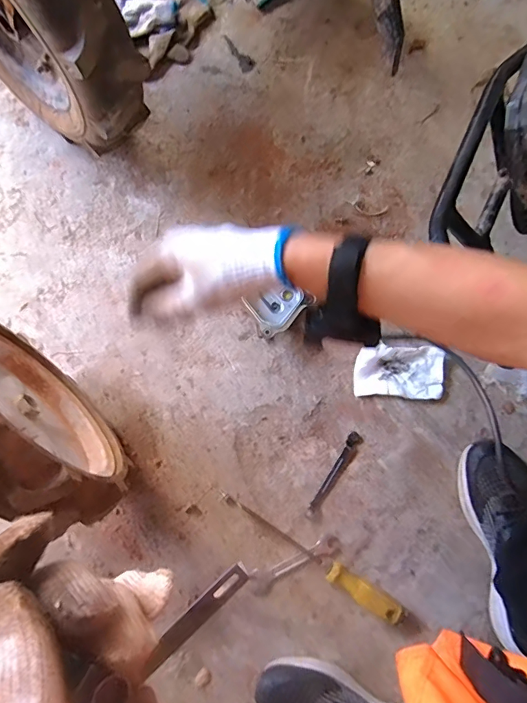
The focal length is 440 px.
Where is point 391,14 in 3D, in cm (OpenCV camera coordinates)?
(15.5, -40.8, 53.1)

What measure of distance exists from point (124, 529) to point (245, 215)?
57.4 centimetres

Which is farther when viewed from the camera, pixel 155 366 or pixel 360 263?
pixel 155 366

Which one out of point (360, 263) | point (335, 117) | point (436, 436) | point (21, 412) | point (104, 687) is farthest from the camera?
point (335, 117)

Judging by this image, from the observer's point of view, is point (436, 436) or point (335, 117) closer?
point (436, 436)

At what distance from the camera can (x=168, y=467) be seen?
0.687 meters

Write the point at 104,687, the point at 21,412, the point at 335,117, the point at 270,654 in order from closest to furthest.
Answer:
the point at 104,687
the point at 21,412
the point at 270,654
the point at 335,117

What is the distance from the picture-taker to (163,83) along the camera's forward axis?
88.6 centimetres

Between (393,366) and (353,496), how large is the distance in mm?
220

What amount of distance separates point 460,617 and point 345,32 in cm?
112.5

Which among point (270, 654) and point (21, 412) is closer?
point (21, 412)

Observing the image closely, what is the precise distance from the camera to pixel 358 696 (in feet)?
1.879

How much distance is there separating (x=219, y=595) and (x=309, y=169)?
0.746 metres

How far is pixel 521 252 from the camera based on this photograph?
84.5 cm

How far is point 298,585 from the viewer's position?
649mm

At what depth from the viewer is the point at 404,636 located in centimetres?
61.9

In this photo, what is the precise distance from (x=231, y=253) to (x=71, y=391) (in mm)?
421

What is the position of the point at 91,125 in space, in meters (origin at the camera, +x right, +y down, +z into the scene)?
(-0.264, -0.348, 0.674)

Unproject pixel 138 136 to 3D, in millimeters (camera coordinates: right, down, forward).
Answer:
(-245, -424, 862)

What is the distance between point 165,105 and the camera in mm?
876

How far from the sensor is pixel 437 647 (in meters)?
0.493

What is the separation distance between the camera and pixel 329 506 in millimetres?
672

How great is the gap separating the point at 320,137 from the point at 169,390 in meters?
0.587
